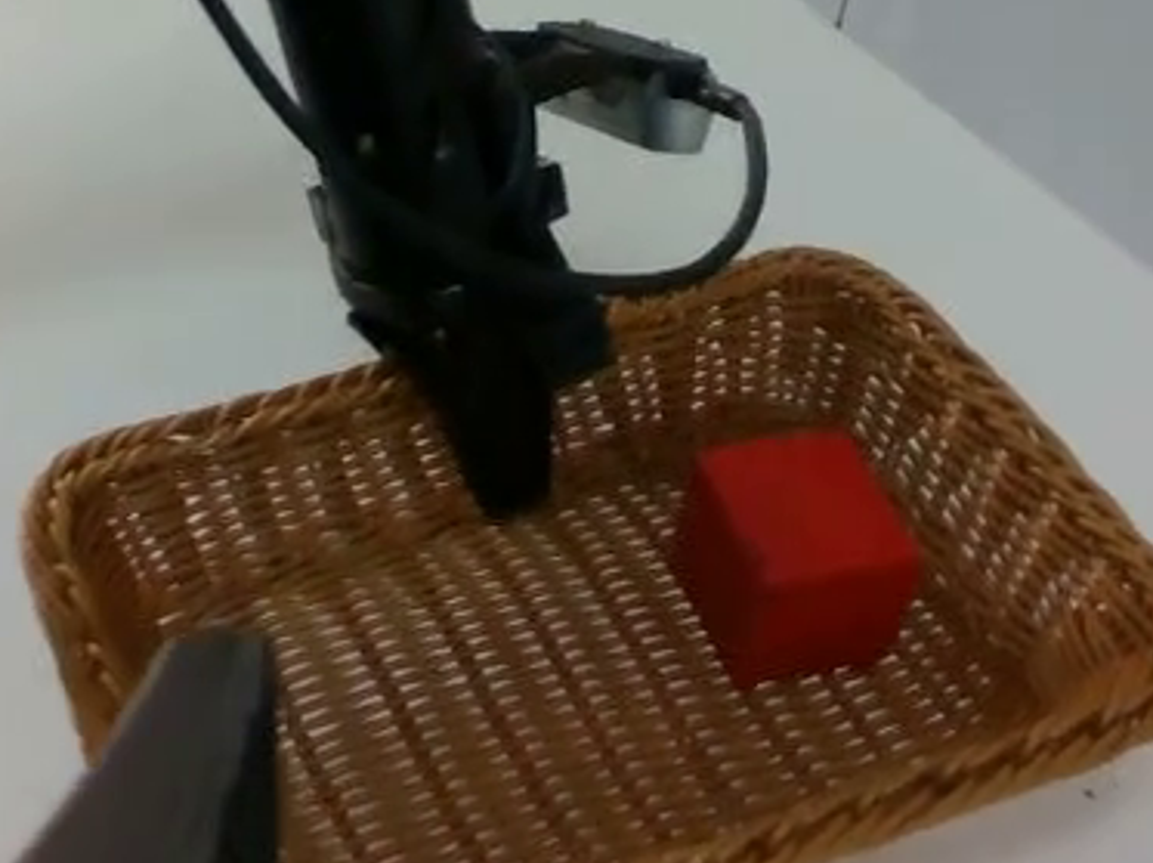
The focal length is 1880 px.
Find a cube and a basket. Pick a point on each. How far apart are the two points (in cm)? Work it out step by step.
Cube: pixel (799, 555), depth ≈ 57.9 cm
Basket: pixel (63, 536), depth ≈ 56.1 cm
Gap across the image ≈ 22.3 cm
Depth gap = 57.9 - 56.1 = 1.8 cm
Straight-line distance = √(gap across the image² + depth gap²) = √(22.3² + 1.8²) = 22.4 cm
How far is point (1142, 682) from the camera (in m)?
0.553
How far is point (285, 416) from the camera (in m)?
0.597
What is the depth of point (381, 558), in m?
0.632
